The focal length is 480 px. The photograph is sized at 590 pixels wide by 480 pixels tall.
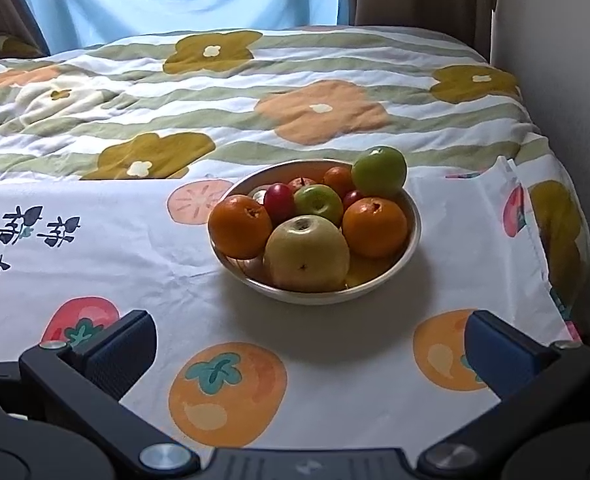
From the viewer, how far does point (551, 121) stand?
1.152 m

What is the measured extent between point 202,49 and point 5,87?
0.605 metres

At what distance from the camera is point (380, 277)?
402mm

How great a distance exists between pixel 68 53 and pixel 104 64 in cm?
21.5

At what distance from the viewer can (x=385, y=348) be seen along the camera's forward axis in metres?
0.392

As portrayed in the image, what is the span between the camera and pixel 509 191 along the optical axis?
0.500m

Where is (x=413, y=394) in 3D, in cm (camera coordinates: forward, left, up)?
(35.9, -9.1, -12.1)

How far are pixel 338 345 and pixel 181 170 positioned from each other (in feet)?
1.994

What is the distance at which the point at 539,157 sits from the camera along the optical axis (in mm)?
825

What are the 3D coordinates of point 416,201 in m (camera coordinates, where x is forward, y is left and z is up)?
(0.532, -0.136, 0.043)

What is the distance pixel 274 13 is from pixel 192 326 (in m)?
1.536

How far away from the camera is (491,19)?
55.74 inches

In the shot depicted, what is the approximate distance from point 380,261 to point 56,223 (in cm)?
37.2

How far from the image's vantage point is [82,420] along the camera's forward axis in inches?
2.66

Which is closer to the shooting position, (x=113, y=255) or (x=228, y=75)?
(x=113, y=255)

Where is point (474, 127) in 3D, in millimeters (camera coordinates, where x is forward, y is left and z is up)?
(943, -372, 230)

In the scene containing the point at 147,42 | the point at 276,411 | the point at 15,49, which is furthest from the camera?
the point at 15,49

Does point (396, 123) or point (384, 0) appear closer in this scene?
point (396, 123)

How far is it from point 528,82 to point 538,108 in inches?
3.99

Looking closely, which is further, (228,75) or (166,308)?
(228,75)

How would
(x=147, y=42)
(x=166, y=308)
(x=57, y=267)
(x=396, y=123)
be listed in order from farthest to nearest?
(x=147, y=42) → (x=396, y=123) → (x=57, y=267) → (x=166, y=308)

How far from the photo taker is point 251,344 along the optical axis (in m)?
0.403

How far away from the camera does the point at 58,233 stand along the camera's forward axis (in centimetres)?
51.7
